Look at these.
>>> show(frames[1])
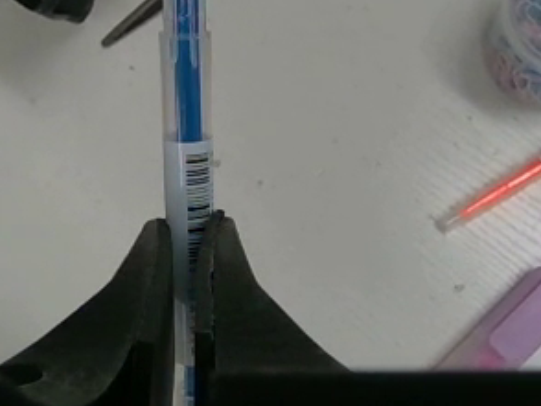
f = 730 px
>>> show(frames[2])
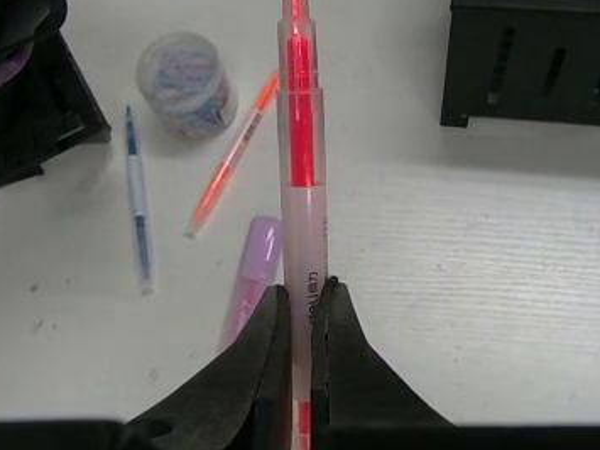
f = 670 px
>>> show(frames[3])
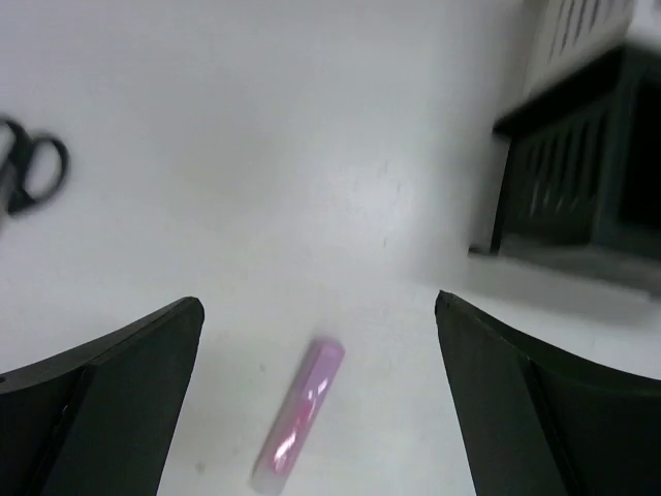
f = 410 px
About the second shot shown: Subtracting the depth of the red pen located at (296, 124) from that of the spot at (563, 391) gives 26 cm.
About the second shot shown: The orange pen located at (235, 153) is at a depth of 48 cm.
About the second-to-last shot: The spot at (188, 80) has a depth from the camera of 45 cm.
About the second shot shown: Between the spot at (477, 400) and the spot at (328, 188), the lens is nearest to the spot at (477, 400).
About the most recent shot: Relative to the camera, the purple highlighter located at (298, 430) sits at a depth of 30 cm.
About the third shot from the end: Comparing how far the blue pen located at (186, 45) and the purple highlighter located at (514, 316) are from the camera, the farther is the purple highlighter.
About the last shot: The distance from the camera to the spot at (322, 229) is 31 cm.
